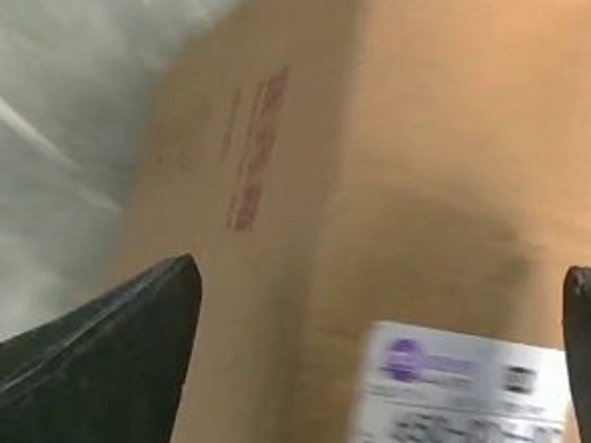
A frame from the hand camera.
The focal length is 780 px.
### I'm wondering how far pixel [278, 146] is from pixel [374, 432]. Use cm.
6.6 centimeters

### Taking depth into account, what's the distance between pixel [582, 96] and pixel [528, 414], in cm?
7.1 centimeters

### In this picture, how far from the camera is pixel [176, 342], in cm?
14.2 centimeters

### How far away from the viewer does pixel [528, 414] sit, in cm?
16.2 centimeters

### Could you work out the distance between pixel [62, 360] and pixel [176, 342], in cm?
4.3 centimeters

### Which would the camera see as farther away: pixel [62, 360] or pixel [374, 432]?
Pixel [374, 432]

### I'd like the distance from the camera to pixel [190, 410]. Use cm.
18.7 centimeters

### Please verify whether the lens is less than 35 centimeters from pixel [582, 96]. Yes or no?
Yes

